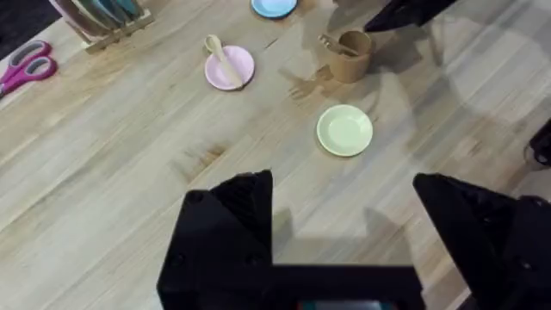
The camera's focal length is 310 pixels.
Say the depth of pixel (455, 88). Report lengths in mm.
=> Its depth is about 470 millimeters.
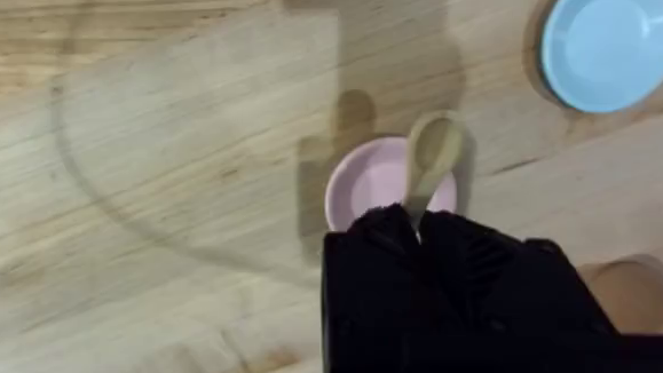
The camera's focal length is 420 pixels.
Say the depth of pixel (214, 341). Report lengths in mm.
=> Its depth is about 282 millimeters.
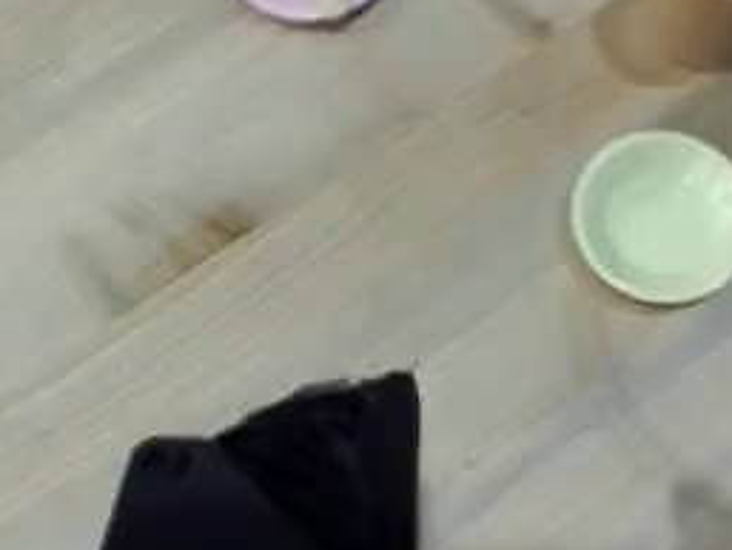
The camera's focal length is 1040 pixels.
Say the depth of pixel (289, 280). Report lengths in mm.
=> Its depth is about 452 millimeters.
